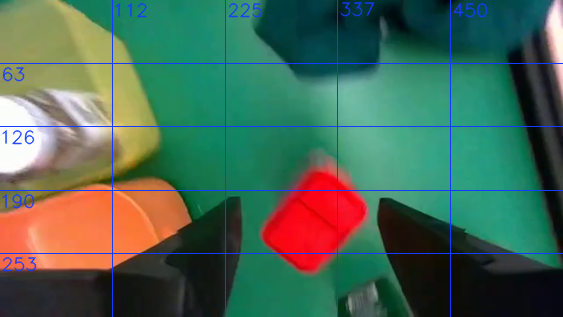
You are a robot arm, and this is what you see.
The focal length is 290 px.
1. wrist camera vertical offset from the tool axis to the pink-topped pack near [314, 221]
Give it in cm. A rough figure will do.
Down: 5 cm
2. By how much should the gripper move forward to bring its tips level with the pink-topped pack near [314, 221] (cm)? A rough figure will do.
About 7 cm
